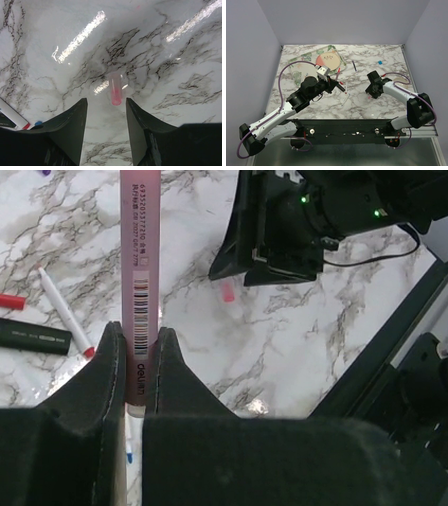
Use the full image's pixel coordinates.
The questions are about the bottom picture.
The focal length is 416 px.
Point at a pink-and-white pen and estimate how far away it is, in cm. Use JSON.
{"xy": [140, 227], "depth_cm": 11.3}
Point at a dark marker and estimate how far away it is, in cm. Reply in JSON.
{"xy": [27, 336], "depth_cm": 37.9}
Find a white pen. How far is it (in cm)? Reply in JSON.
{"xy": [63, 310], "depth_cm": 40.7}
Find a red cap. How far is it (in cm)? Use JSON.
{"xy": [8, 303], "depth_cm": 39.5}
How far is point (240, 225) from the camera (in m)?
0.386
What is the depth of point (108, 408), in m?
0.079
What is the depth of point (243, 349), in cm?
46.2
